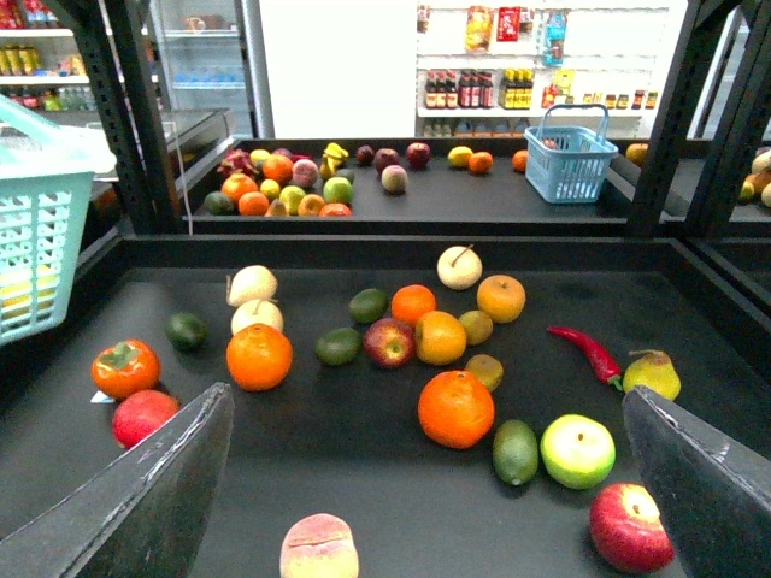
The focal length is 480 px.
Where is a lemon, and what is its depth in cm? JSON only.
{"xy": [459, 157], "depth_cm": 167.5}
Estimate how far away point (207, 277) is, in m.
1.018
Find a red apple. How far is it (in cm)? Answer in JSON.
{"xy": [389, 337], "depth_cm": 73.2}
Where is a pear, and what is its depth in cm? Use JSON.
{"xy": [654, 372], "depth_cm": 66.8}
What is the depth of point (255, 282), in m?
0.878
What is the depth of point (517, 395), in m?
0.706
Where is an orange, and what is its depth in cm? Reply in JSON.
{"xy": [455, 406], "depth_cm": 59.0}
